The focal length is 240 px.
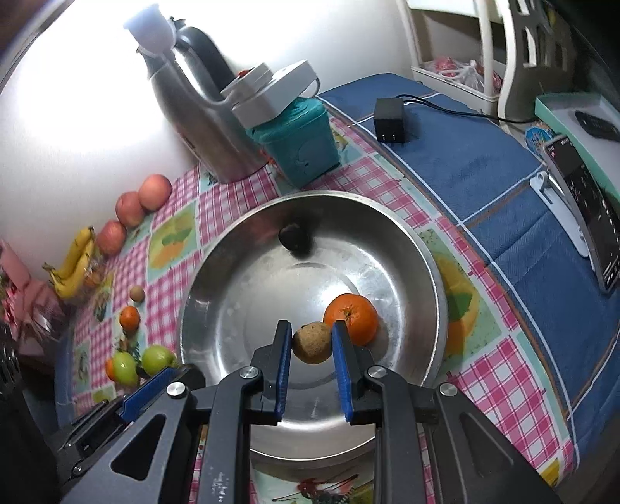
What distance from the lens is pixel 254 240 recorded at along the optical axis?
0.797 feet

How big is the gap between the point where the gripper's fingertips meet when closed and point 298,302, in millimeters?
83

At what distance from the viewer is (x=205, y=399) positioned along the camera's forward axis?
2.57 inches

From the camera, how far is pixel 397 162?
244 millimetres

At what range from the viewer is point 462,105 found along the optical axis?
25.7 centimetres

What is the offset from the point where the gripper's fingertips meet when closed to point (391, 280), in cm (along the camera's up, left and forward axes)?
(2.5, -6.6, 5.6)

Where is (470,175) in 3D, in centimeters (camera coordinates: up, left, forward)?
(10.1, -17.8, 20.4)

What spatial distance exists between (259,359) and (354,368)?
3.7cm

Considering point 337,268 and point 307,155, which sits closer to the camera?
point 337,268

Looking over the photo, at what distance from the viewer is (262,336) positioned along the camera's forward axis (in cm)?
20.8

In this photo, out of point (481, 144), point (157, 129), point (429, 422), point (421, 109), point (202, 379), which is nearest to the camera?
point (429, 422)

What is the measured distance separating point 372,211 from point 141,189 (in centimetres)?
43.6

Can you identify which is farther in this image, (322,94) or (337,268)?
(322,94)

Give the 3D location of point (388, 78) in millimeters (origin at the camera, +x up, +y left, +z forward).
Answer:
(389, -165, 358)

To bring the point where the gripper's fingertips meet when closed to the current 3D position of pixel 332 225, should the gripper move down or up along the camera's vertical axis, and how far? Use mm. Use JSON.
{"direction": "up", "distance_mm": 75}

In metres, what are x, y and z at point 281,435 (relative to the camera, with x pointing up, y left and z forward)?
(-0.132, 0.022, 0.151)

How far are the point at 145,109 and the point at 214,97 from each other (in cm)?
21.9

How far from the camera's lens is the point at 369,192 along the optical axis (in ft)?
0.780

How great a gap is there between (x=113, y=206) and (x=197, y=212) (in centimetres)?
30.0

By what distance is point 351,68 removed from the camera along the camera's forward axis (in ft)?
1.198

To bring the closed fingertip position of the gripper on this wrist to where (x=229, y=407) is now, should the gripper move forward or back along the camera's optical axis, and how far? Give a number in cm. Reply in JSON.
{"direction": "back", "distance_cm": 7.1}

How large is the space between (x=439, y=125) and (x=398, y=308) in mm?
265

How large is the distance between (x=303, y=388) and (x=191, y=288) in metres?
0.146

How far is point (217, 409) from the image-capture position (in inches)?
2.25

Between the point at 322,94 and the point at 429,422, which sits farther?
the point at 322,94

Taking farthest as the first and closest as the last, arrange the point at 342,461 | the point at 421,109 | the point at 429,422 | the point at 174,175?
the point at 174,175, the point at 421,109, the point at 342,461, the point at 429,422

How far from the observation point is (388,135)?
253 mm
